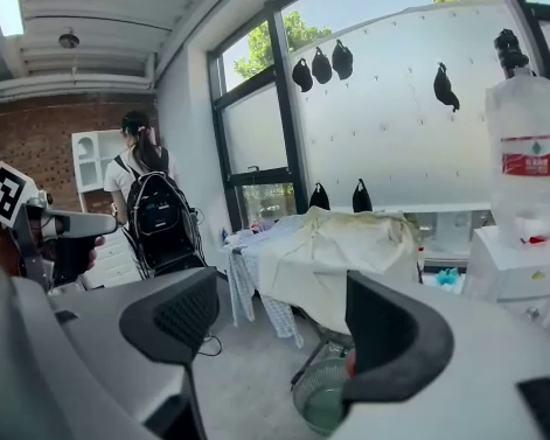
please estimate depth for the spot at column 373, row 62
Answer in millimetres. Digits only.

699

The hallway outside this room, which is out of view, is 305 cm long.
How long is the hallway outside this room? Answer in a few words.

305 cm

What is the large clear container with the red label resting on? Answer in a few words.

A white dispenser or cabinet

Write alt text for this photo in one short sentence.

A gripper's view of a bright room where a person wearing a black backpack stands near a brick wall.

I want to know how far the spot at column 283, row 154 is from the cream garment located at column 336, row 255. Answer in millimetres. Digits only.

1015

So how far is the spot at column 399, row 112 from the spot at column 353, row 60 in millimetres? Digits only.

451

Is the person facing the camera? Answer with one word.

No

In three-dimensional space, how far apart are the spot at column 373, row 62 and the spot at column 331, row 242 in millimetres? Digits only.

1078

